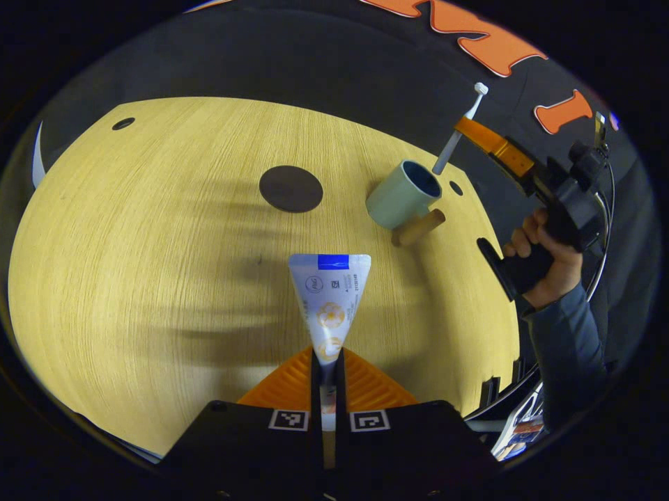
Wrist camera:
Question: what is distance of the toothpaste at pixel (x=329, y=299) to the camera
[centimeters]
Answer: ~10.6 cm

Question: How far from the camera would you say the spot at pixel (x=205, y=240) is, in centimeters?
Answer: ~21.2 cm

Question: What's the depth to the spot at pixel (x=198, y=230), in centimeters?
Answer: ~21.2 cm

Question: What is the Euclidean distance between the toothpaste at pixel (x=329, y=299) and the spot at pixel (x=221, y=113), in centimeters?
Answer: ~41.6 cm

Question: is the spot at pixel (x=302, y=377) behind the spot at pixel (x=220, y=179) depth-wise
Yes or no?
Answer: no

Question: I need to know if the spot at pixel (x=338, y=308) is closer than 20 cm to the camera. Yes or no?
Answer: yes

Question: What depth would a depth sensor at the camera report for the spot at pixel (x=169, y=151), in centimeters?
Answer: ~22.4 cm

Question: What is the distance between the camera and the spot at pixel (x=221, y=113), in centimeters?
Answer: ~29.4 cm

